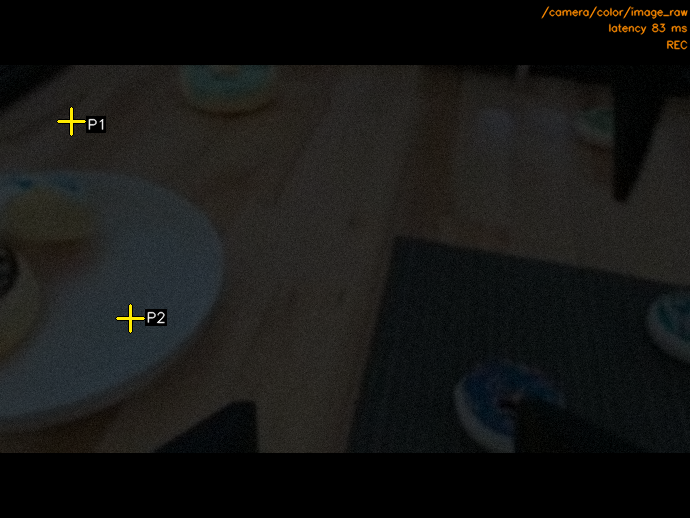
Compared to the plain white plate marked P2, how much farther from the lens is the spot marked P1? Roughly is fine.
approximately 18 centimetres
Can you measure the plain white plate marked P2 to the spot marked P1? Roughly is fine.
approximately 25 centimetres
